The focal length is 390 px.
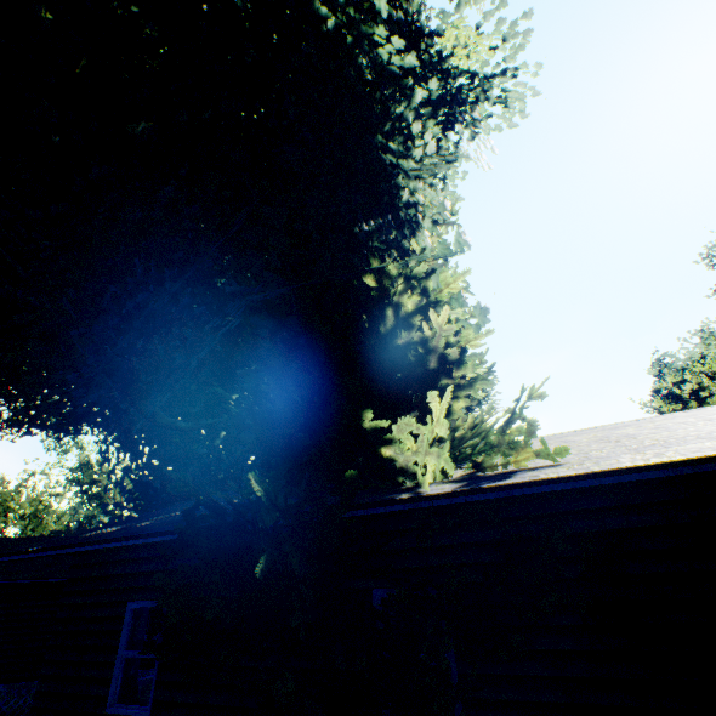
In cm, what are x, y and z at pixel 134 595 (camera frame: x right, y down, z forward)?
(-423, 448, 714)

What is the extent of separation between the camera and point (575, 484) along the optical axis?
395 cm

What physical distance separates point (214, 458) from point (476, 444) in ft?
55.7

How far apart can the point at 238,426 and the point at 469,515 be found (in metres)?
4.15

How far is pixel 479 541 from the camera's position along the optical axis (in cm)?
516

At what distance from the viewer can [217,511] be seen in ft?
16.4

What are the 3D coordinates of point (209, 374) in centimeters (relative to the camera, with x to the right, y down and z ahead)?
(-415, 46, 1070)

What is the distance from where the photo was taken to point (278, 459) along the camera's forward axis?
8.49m

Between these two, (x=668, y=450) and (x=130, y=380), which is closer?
(x=668, y=450)

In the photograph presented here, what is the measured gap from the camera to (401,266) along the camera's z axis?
7627mm

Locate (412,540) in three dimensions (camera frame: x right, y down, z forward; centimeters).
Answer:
(76, 261, 552)

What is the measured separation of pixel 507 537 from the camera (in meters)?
5.05

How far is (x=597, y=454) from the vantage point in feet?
16.2

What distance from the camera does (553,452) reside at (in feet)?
16.2

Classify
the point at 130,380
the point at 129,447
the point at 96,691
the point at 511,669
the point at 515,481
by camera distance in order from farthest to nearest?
the point at 129,447, the point at 96,691, the point at 130,380, the point at 511,669, the point at 515,481

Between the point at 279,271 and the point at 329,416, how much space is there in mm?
4526

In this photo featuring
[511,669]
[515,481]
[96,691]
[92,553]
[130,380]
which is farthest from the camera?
[92,553]

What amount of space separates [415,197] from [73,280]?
5376 millimetres

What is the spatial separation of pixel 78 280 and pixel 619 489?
24.6 feet

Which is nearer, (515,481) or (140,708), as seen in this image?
(515,481)

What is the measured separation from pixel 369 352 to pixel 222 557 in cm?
356

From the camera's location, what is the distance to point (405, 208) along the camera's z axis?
30.1 feet
